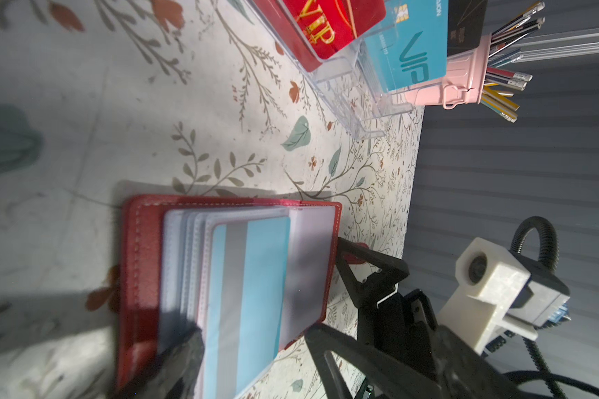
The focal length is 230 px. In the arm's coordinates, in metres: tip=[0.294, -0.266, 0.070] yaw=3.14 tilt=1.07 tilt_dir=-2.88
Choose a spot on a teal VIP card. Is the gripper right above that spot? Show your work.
Teal VIP card: at (406, 50)
Where the gripper would land: (237, 307)
Offset right in the image ≈ 0.141 m
Offset up in the image ≈ 0.139 m
Image right, in the arm's axes = (cos(yaw), sin(yaw)) = (cos(3.14), sin(3.14)) = (-1.000, 0.002)
Image up, in the arm's axes = (-sin(yaw), cos(yaw)) = (-0.002, -1.000)
Move = offset right · image right + offset up · image up = 0.141 · (-1.000, 0.002) + 0.139 · (-0.002, -1.000) = (-0.141, -0.139) m
New position = tip + move = (0.294, -0.266) + (-0.141, -0.139) = (0.153, -0.405) m
Distance to move = √((-0.141)² + (-0.139)²) = 0.198 m
Lined up (within 0.02 m)? 0.198 ≥ 0.02, so no
